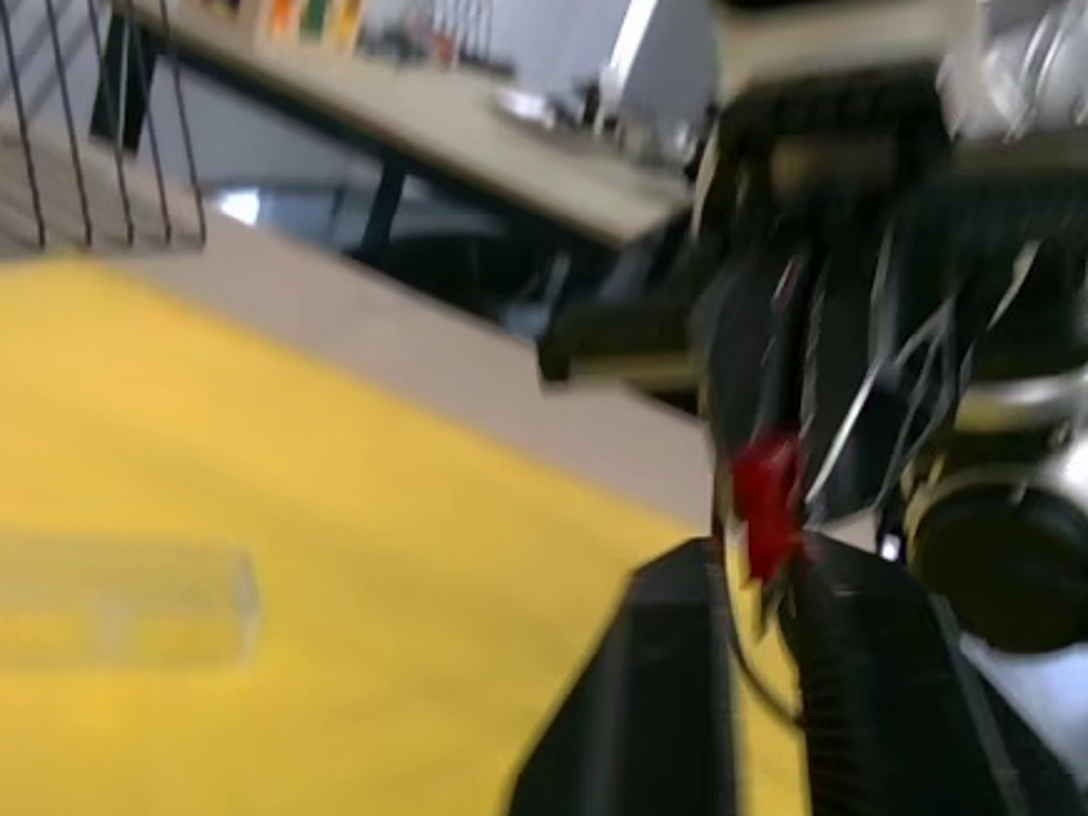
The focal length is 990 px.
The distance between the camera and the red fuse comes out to four inches.
